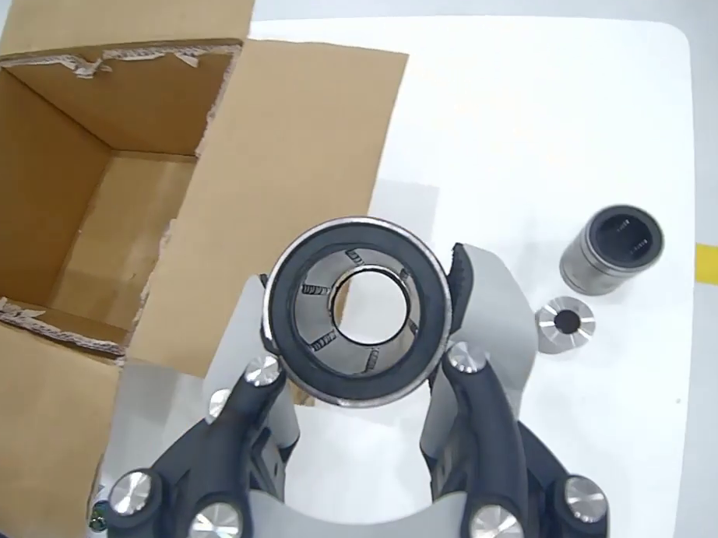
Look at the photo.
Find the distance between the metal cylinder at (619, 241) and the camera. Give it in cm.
26.9 cm

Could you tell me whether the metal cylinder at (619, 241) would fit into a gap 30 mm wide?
no

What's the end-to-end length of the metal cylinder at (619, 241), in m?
0.079 m

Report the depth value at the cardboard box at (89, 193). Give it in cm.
45.8 cm

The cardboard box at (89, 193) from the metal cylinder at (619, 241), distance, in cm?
58.0 cm

